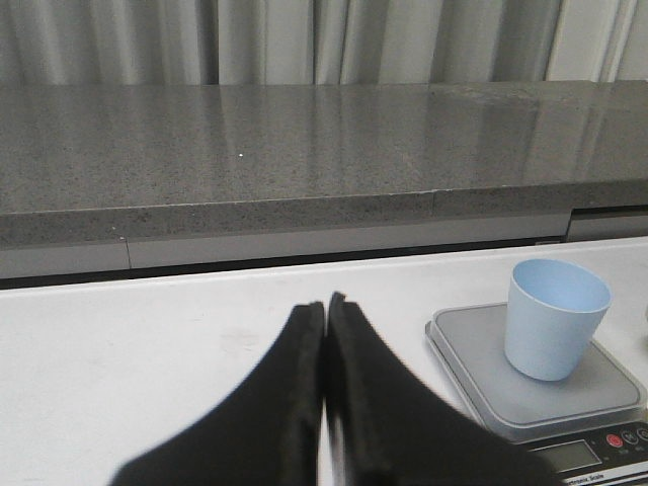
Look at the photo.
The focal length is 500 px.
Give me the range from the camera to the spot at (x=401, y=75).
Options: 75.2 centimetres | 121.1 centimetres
121.1 centimetres
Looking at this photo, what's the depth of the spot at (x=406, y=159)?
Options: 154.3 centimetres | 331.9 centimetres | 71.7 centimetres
71.7 centimetres
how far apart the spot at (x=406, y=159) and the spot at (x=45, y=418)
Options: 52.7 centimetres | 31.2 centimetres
52.7 centimetres
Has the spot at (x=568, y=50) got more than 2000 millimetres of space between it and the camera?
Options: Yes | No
No
